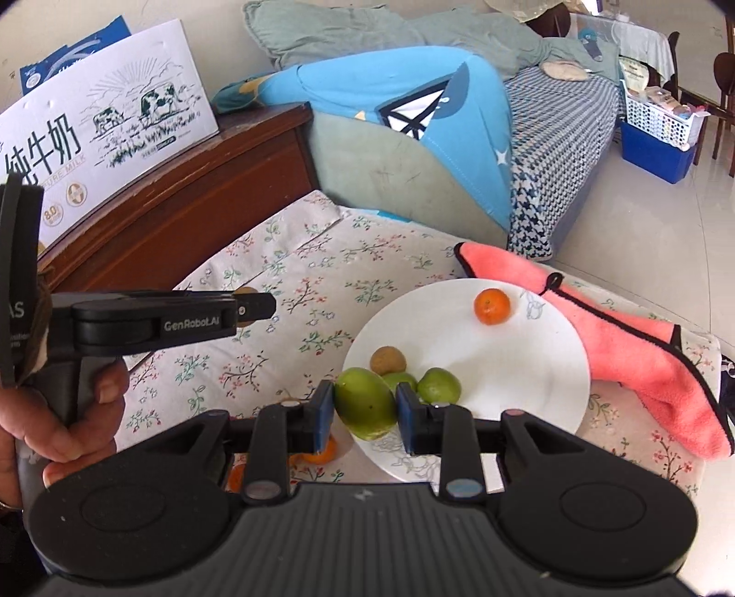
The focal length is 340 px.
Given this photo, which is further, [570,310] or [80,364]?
[570,310]

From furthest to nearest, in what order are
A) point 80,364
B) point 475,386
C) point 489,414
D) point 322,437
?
point 475,386 → point 489,414 → point 80,364 → point 322,437

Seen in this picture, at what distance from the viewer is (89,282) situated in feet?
1.049

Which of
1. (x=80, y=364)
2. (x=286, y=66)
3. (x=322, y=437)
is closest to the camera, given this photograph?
(x=322, y=437)

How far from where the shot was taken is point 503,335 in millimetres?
281

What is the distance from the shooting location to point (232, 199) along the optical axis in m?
0.438

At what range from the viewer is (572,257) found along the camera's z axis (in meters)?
0.805

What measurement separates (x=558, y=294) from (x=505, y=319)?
0.187ft

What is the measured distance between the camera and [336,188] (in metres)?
0.537

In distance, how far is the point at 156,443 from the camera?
6.6 centimetres

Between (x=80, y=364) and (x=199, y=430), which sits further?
(x=80, y=364)

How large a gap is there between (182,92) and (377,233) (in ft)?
1.145

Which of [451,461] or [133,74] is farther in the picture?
[133,74]

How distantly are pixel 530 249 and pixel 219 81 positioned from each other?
2.523ft

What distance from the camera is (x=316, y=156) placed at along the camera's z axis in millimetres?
517

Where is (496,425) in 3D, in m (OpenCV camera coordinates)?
(0.038, 0.033, 0.087)

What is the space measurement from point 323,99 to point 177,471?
0.492 meters

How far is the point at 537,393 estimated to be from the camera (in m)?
0.234

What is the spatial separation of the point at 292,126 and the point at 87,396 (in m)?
0.447

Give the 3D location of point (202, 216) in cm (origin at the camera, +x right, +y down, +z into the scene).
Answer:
(-21.4, -12.5, 41.1)

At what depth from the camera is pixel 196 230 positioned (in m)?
0.413

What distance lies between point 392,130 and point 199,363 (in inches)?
14.22

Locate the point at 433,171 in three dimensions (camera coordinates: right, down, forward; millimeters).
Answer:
(88, -169, 391)
